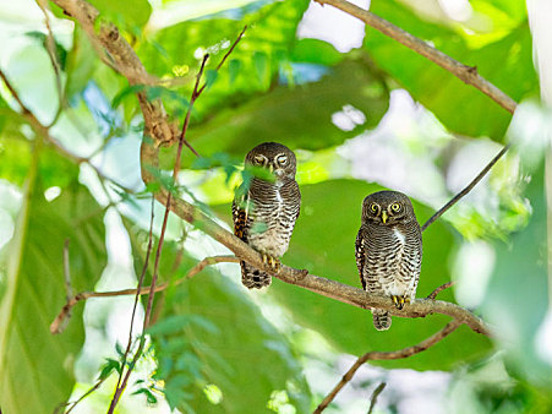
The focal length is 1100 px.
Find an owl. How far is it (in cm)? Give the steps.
Location: (267, 210)
Edge pixels: (258, 288), (274, 143)
Size in pixels = √((274 - 258)² + (288 - 143)²) = 146 px
True size ≈ 19.0 cm
Depth = focal length · true size / size in pixels = 1100 · 19.0 / 146 = 143.2 cm
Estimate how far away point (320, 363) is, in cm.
198.5
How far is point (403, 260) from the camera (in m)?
1.481
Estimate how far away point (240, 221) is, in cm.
144.4
